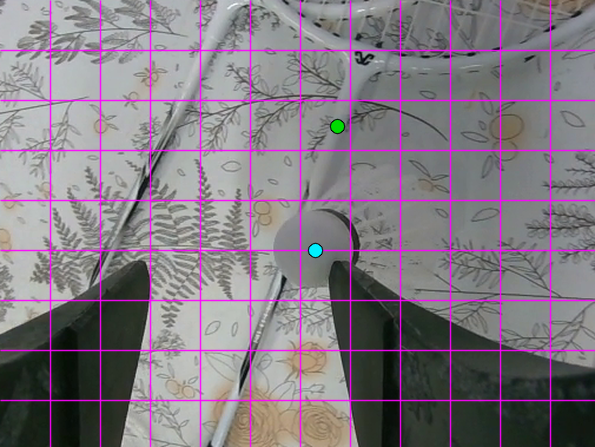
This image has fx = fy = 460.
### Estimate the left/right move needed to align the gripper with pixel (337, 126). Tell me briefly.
Approximately 0.045 m right.

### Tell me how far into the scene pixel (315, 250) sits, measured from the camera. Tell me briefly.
It's about 0.168 m away.

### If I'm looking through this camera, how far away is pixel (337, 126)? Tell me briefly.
That's 0.208 m.

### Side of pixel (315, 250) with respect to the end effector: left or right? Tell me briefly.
Right, I think.

